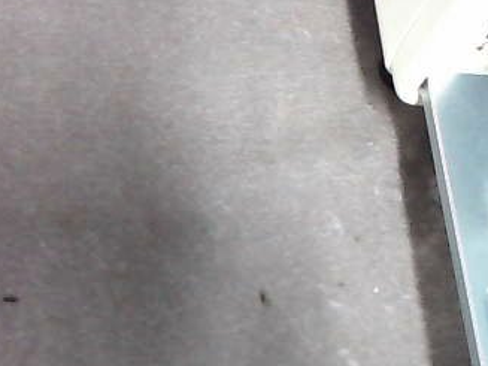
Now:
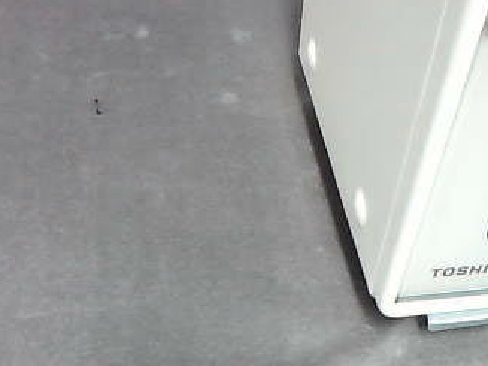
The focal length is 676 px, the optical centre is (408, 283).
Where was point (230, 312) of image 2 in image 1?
[194, 58]
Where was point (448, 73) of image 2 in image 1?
out of view
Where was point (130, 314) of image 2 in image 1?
[52, 35]
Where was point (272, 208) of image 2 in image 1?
out of view
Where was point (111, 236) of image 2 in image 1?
out of view
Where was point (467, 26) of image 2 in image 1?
out of view
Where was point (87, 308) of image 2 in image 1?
out of view
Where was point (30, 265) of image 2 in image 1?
out of view
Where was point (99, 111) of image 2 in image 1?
out of view
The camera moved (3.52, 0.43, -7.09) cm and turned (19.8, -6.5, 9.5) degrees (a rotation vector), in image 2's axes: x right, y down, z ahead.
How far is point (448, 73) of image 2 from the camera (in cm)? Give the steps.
Match in image 1: out of view, so can't triangulate
Depth ≈ 22.8 cm
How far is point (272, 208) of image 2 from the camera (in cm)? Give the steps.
Match in image 1: out of view, so can't triangulate
Depth ≈ 39.3 cm
